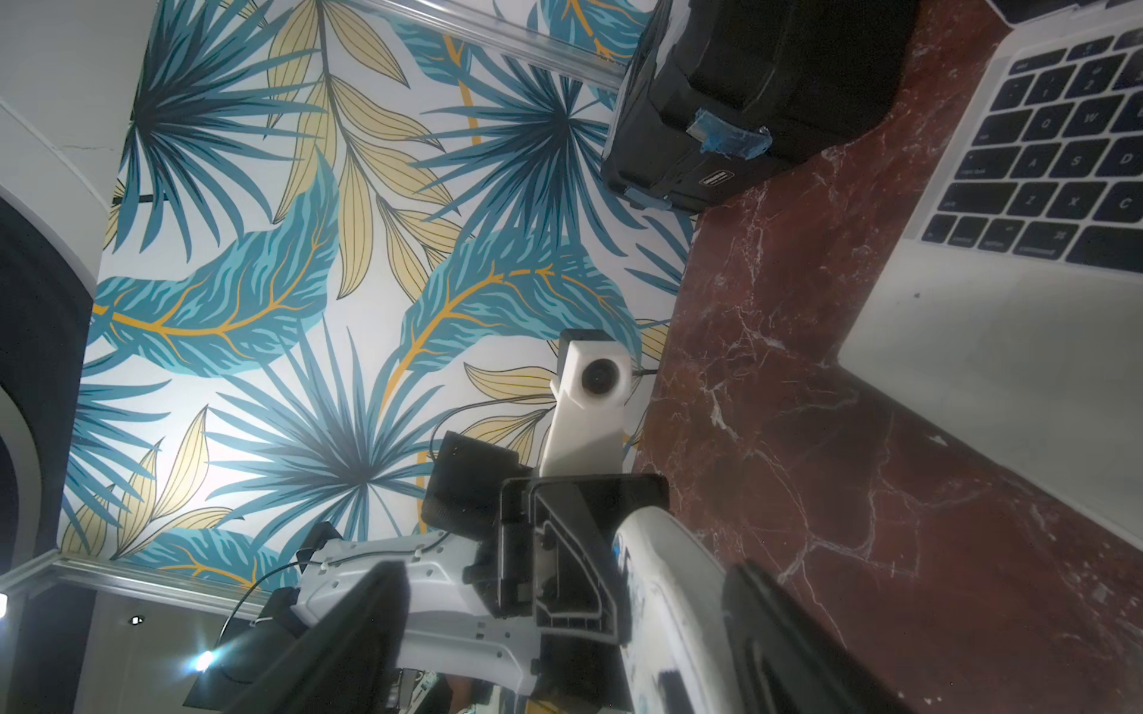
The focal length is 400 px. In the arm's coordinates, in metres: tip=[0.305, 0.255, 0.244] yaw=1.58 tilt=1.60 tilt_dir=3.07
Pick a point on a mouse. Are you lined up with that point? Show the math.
Mouse: at (668, 588)
Where the gripper would land if it went straight down: (706, 617)
Error right in the picture ≈ -0.009 m
Error up in the picture ≈ 0.014 m
Picture right, in the arm's axes = (cos(yaw), sin(yaw)) = (cos(1.58), sin(1.58)) = (-0.009, 1.000)
Picture up, in the arm's axes = (-sin(yaw), cos(yaw)) = (-1.000, -0.009)
Move = error right × picture right + error up × picture up = -0.009 × (-0.009, 1.000) + 0.014 × (-1.000, -0.009) = (-0.014, -0.009) m
New position = tip + move = (0.305, 0.255) + (-0.014, -0.009) = (0.291, 0.246) m
Distance to move = √((-0.014)² + (-0.009)²) = 0.017 m
Lined up (within 0.02 m)? 0.017 < 0.02, so yes
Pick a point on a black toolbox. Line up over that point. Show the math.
Black toolbox: at (760, 80)
Where the gripper would land if it went straight down: (706, 617)
Error right in the picture ≈ 0.193 m
Error up in the picture ≈ 0.304 m
Picture right, in the arm's axes = (cos(yaw), sin(yaw)) = (cos(1.58), sin(1.58)) = (-0.009, 1.000)
Picture up, in the arm's axes = (-sin(yaw), cos(yaw)) = (-1.000, -0.009)
Move = error right × picture right + error up × picture up = 0.193 × (-0.009, 1.000) + 0.304 × (-1.000, -0.009) = (-0.306, 0.190) m
New position = tip + move = (0.305, 0.255) + (-0.306, 0.190) = (-0.001, 0.445) m
Distance to move = √((-0.306)² + 0.190²) = 0.360 m
Lined up to begin with (within 0.02 m)? 0.360 ≥ 0.02, so no
